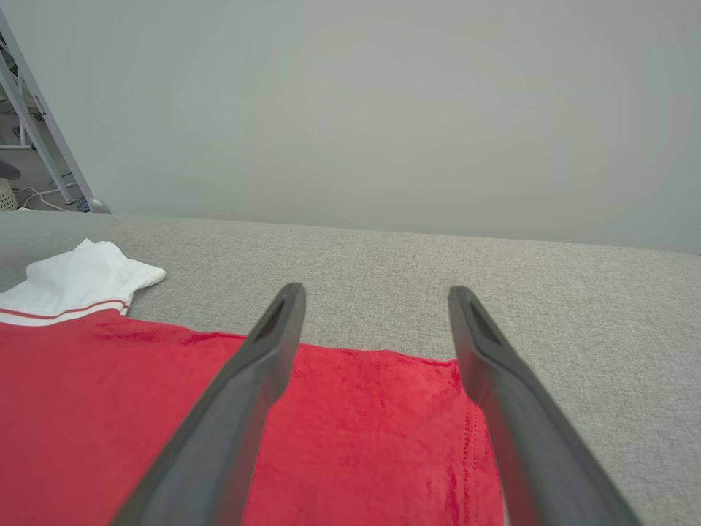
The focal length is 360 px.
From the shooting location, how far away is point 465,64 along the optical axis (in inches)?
18.48

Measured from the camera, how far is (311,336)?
267 millimetres

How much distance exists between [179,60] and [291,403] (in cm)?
57.2

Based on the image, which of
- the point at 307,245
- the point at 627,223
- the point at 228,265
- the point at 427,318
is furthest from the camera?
the point at 627,223

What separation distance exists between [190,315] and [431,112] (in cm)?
42.3

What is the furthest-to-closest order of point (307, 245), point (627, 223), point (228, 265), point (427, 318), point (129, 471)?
point (627, 223) → point (307, 245) → point (228, 265) → point (427, 318) → point (129, 471)

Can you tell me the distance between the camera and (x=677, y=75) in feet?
1.368

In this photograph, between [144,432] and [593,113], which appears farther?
[593,113]

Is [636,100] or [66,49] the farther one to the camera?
[66,49]

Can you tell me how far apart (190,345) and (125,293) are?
94mm

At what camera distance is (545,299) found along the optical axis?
0.291 meters

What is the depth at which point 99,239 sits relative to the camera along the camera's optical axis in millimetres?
406

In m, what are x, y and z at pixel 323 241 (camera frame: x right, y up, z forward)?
(-0.030, 0.023, 0.385)

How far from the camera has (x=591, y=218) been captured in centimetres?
55.4

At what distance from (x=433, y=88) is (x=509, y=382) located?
0.508 meters

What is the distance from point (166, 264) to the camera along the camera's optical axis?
354 mm

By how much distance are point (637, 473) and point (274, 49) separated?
0.596 metres

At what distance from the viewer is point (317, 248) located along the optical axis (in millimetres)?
374

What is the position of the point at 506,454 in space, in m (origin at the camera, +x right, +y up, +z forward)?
(0.030, -0.037, 0.068)

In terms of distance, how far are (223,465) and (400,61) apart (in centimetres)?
53.3

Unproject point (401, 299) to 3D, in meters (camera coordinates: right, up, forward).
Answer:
(0.042, -0.031, 0.297)

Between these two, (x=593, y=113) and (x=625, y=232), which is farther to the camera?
(x=625, y=232)

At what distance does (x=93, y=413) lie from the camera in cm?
22.6
